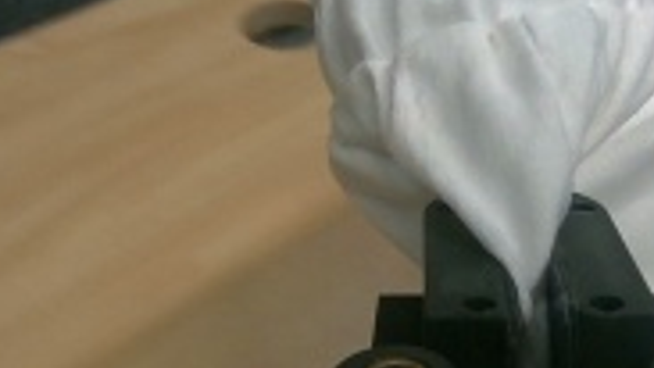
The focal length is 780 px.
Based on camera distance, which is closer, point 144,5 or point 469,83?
point 469,83

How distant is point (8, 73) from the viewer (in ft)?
1.404

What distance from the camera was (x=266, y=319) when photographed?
0.310 metres

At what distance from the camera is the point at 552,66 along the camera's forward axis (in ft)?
0.361

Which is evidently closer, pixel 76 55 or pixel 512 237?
pixel 512 237

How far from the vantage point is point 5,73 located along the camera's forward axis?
0.428 metres

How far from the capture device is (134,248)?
34.0 centimetres

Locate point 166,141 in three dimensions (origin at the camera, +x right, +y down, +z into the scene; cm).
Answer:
(-7.5, -2.0, 38.8)

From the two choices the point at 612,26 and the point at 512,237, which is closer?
the point at 512,237

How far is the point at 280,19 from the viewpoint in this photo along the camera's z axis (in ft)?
1.554

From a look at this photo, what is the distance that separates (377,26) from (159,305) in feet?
0.733

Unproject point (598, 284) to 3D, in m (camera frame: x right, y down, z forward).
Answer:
(0.029, 0.011, 0.080)

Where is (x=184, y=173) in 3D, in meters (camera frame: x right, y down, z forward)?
(-0.064, -0.004, 0.371)

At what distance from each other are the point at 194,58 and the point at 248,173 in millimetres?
94

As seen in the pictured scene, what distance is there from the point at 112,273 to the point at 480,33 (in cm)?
25.2

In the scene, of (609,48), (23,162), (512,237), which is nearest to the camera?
(512,237)

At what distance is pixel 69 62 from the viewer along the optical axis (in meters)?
0.433

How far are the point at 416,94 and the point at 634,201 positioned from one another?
1.65 inches

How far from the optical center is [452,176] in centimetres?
9.8

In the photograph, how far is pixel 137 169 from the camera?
0.375 meters

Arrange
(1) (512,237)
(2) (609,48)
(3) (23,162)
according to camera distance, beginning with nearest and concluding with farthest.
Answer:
(1) (512,237) → (2) (609,48) → (3) (23,162)

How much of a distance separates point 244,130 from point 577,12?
285 mm

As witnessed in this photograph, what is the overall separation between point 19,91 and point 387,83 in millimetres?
347
